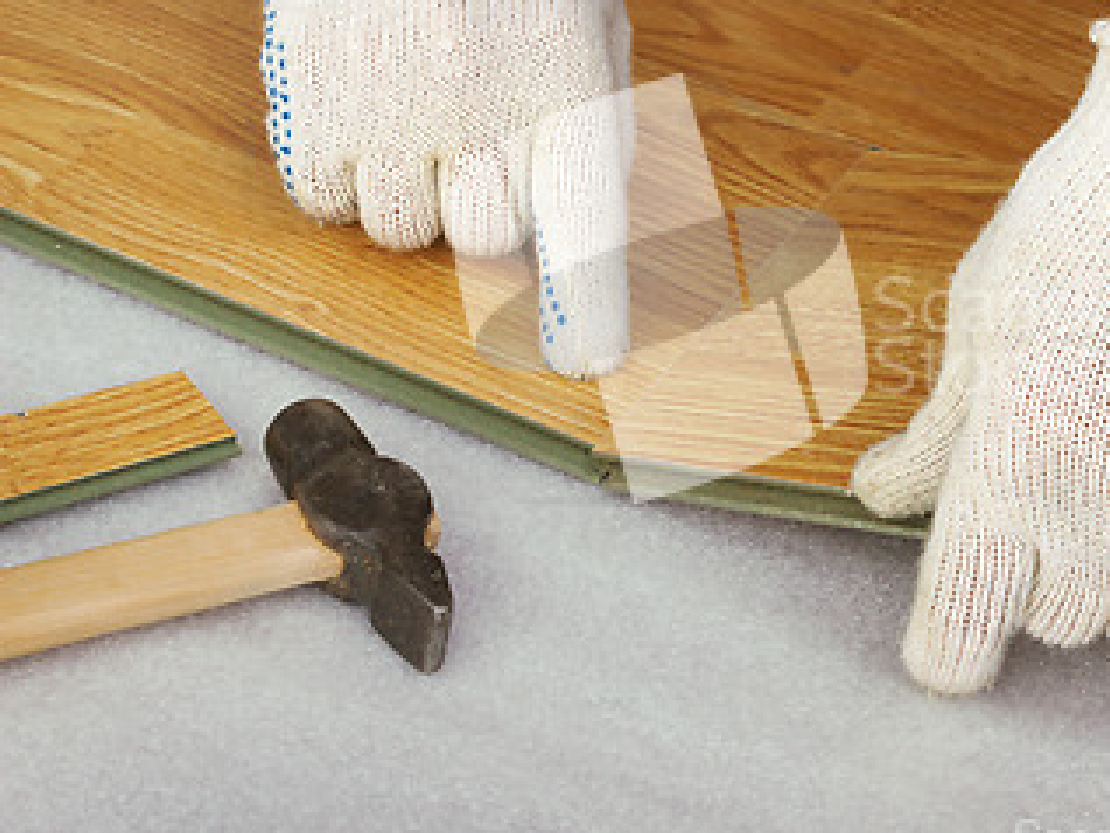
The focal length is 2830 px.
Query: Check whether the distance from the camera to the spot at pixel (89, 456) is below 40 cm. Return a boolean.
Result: False
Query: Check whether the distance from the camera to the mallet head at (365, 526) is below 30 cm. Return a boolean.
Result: False
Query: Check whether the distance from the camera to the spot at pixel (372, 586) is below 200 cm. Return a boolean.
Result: True
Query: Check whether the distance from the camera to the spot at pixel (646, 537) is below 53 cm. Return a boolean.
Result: False
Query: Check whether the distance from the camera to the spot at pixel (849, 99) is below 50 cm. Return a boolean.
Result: False
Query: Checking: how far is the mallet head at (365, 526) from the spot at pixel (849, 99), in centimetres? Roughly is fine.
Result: 28 cm
